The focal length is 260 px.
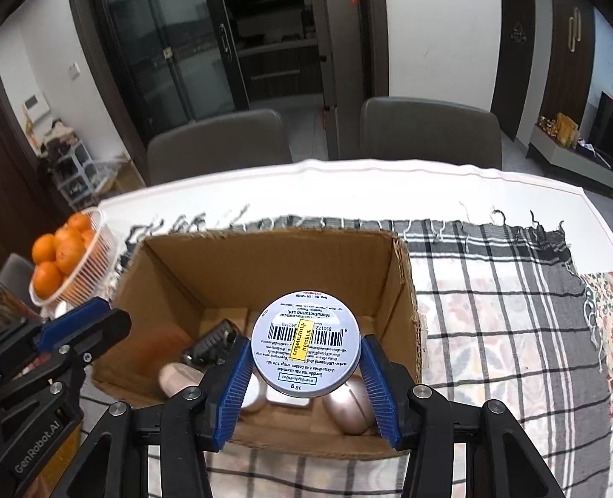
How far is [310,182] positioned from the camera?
0.491 m

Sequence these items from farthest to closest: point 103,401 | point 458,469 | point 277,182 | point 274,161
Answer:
1. point 274,161
2. point 277,182
3. point 103,401
4. point 458,469

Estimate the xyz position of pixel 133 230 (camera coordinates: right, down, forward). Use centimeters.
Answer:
(-37.3, -5.0, 48.1)

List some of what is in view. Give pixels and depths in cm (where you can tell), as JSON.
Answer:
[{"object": "single cardboard box", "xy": [402, 288], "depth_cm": 17.1}, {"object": "bench", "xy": [579, 156]}]

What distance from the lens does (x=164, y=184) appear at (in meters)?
0.590

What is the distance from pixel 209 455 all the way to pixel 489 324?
376 mm

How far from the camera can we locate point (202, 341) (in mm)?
259

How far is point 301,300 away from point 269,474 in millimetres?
224

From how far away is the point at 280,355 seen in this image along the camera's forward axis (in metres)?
0.105

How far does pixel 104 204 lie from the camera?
0.605 meters

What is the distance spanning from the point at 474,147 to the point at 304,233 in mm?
561

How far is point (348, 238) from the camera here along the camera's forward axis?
0.632 feet

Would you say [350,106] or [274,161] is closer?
[274,161]

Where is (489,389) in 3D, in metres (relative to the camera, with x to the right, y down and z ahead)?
(0.214, 0.156, 0.217)

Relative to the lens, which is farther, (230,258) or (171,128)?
(171,128)

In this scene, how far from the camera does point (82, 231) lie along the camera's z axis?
0.422 metres

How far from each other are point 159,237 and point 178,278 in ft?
0.226

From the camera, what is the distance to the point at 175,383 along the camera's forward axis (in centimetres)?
19.6
